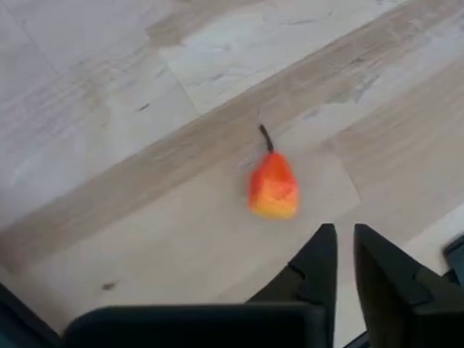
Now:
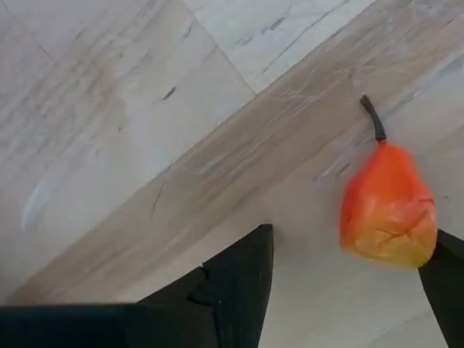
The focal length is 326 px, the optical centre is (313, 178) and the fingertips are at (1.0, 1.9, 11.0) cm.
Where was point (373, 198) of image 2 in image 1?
[265, 180]
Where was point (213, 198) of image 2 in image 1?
[164, 176]
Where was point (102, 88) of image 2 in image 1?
[95, 97]
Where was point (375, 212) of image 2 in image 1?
[265, 186]
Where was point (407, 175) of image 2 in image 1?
[284, 169]
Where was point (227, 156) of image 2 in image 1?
[176, 150]
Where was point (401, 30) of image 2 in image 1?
[285, 92]
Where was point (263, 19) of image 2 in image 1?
[209, 73]
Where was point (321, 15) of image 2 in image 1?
[244, 77]
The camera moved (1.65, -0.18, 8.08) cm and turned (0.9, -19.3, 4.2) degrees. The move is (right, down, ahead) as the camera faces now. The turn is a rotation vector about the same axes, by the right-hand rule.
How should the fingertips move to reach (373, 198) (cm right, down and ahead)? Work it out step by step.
In image 1: (265, 180)
Lens distortion: small, but the point shifts too little to triangulate reliably
Estimated depth ≈ 9.2 cm
Right of the camera = (x − centre x) × depth ÷ focal length = (373 − 313) × 9.2 ÷ 326 = 1.7 cm
Down from the camera = (y − centre y) × depth ÷ focal length = (198 − 178) × 9.2 ÷ 326 = 0.6 cm
Offset = (right, down, depth) − fingertips = (1.7, 0.6, 9.2) − (1.0, 1.9, 11.0) = (0.7, -1.3, -1.8) cm
Between the fingers? no
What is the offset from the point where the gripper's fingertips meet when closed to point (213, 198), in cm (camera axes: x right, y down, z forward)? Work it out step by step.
In image 1: (164, 176)
Lens distortion: small
Corrected for the turn = (164, 176) rotated by (-0.9, 19.3, -4.2) degrees = (283, 187)
Shift in x = 283 − 213 = 70 px
Pixels from centre = 283 − 313 = -30 px
Depth = (focal length × move right − pixels from centre × move ahead) ÷ shift = (326 × 1.65 − (-30) × 8.08) ÷ 70 = (537.9 − (-242.4)) ÷ 70 = 780.3 ÷ 70 = 11.1 cm
Right of the camera = (x − centre x) × depth ÷ focal length = (213 − 313) × 11.1 ÷ 326 = -3.4 cm
Down from the camera = (y − centre y) × depth ÷ focal length = (198 − 178) × 11.1 ÷ 326 = 0.7 cm
Offset = (right, down, depth) − fingertips = (-3.4, 0.7, 11.1) − (1.0, 1.9, 11.0) = (-4.4, -1.2, 0.1) cm
Between the fingers? maybe
